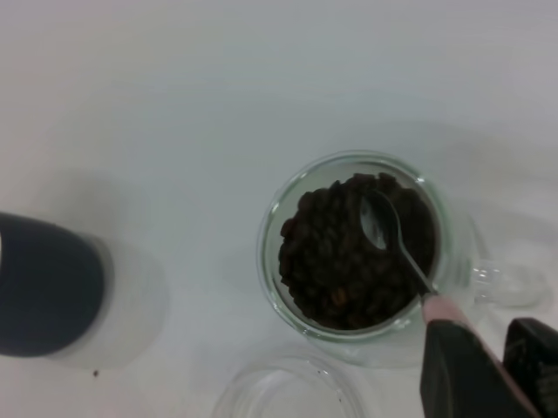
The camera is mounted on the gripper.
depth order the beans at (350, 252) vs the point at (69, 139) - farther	the point at (69, 139)
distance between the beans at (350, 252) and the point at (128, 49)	31.2 centimeters
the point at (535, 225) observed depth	27.8 centimeters
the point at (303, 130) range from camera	35.6 centimeters
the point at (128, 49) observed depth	45.6 centimeters
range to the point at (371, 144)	33.2 centimeters
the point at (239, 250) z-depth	34.8 centimeters
